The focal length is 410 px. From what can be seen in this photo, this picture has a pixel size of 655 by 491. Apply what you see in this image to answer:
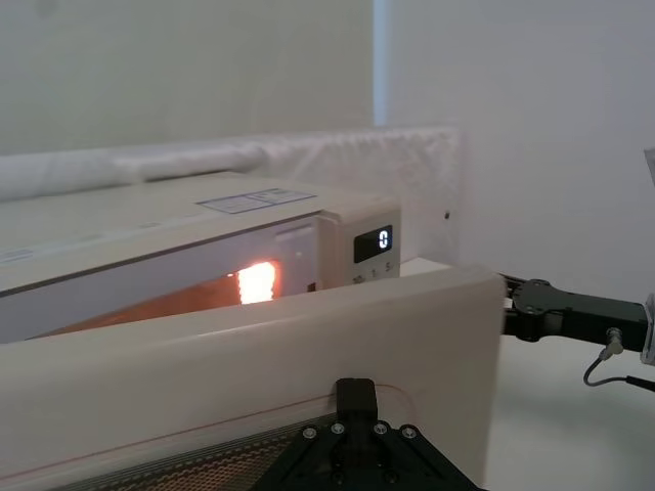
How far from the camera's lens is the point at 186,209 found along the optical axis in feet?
1.09

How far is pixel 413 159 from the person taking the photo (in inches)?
33.38

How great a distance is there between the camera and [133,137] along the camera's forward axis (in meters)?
0.57

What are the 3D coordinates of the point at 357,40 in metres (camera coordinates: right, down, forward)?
(0.058, -0.449, 0.880)

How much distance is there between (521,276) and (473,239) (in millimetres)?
136

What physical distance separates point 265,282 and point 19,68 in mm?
419

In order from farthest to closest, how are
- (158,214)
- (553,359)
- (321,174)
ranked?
(321,174), (553,359), (158,214)

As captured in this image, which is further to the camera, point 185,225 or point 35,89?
point 35,89

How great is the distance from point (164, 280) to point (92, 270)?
0.128 feet

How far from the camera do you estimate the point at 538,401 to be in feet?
1.53

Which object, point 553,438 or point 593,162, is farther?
point 593,162

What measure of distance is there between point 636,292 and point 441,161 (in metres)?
0.47

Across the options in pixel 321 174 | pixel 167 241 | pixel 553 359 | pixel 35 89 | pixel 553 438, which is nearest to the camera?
pixel 167 241

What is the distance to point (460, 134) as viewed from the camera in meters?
0.93

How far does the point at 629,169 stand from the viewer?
2.473ft

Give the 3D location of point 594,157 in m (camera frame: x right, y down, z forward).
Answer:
(0.513, -0.174, 0.785)

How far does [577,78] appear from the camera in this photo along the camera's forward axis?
0.77 meters

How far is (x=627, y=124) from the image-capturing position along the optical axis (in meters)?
0.74

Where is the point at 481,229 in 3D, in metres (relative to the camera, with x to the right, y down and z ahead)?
(0.356, -0.039, 0.959)

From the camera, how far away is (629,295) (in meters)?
0.81

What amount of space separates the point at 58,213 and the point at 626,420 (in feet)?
1.95

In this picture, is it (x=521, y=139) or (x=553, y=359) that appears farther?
(x=521, y=139)

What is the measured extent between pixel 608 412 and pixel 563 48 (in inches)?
26.00
